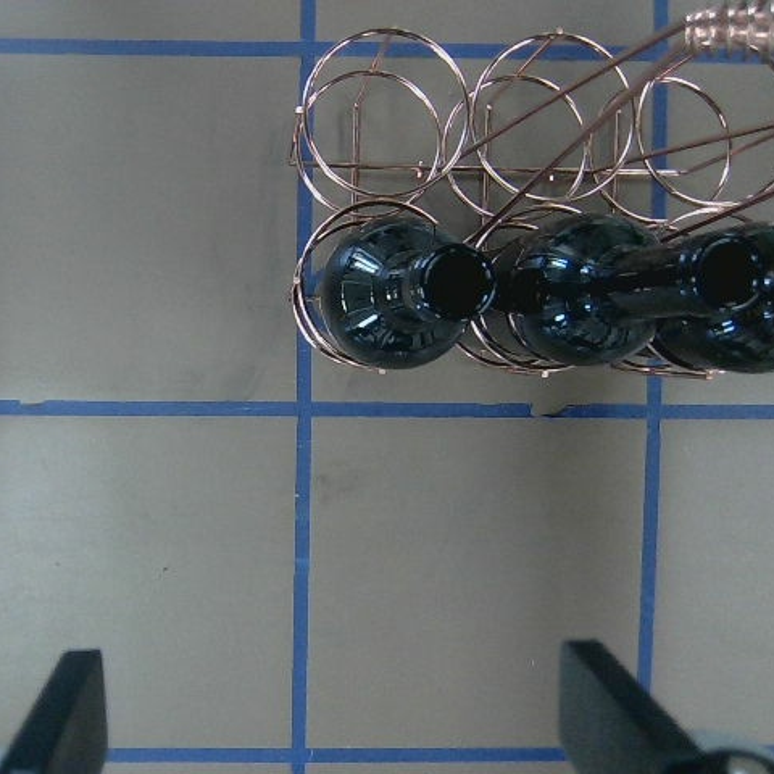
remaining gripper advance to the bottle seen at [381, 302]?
16.0 centimeters
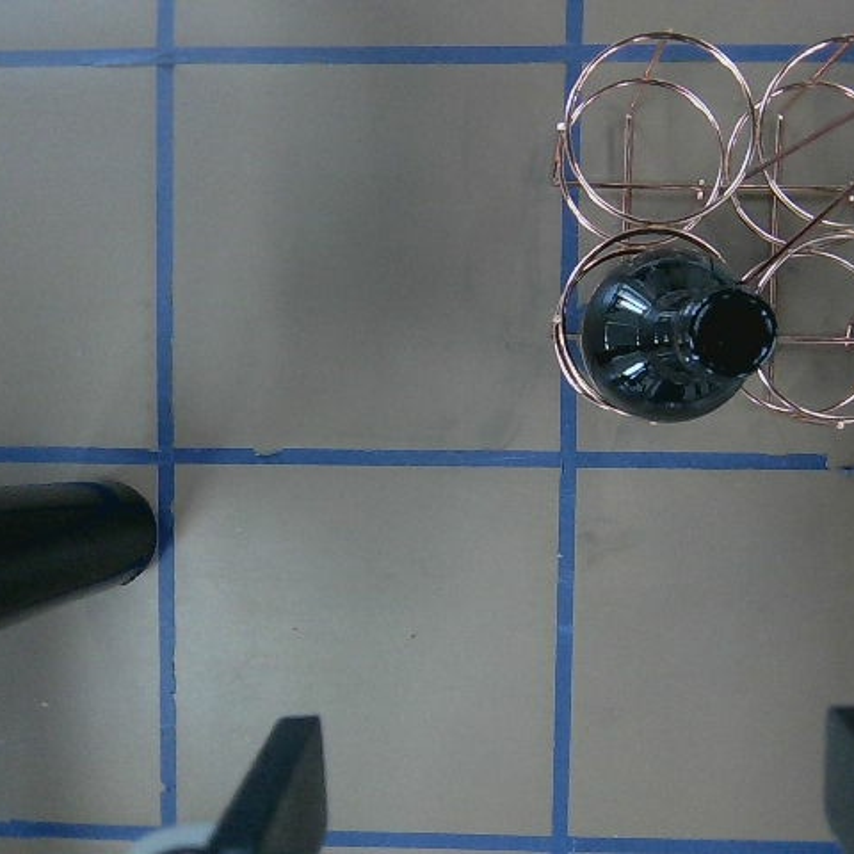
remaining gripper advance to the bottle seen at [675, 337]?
10.0 centimeters
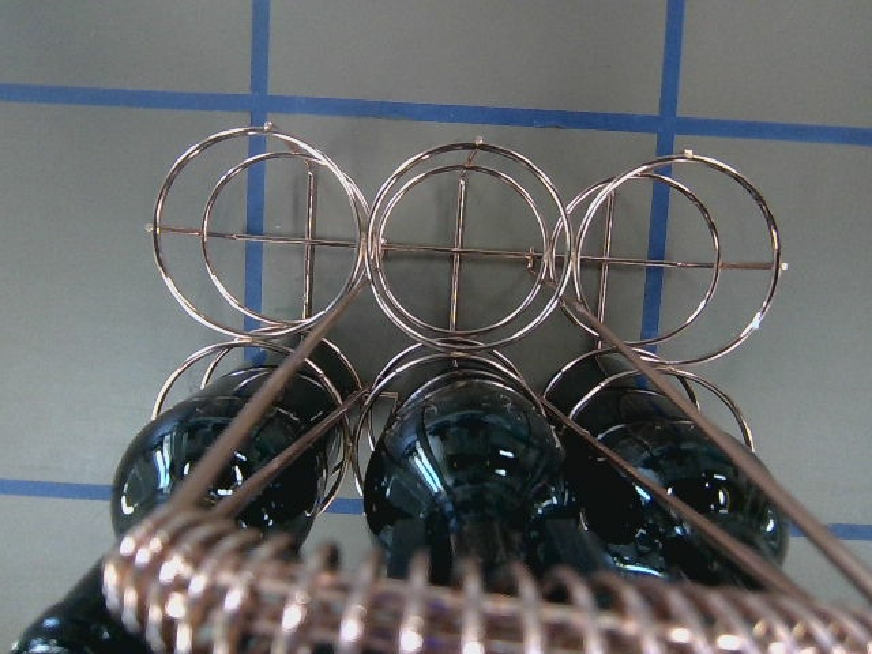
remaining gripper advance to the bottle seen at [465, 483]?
1.7 centimeters
